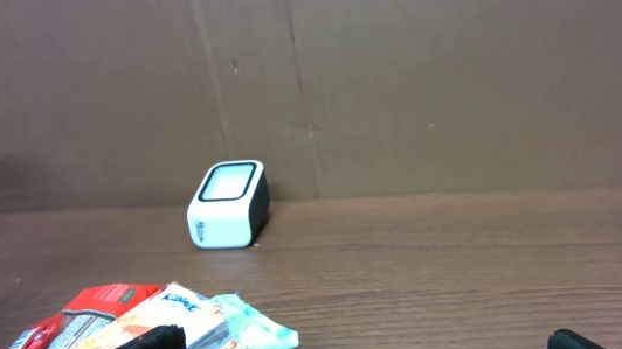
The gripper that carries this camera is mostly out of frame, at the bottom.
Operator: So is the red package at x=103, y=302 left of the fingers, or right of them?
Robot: left
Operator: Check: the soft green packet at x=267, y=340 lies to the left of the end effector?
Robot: Yes
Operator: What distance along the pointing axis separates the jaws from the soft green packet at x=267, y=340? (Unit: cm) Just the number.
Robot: 8.5
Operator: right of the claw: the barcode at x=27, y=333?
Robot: No
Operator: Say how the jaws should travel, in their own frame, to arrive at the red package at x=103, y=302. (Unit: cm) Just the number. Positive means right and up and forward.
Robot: -26.3, -16.9, 22.8
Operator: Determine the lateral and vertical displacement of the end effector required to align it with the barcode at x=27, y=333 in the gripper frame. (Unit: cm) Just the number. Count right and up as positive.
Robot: -30.6, -17.1
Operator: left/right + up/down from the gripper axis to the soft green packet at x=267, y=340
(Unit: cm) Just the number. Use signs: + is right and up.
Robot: -5.4, -7.9
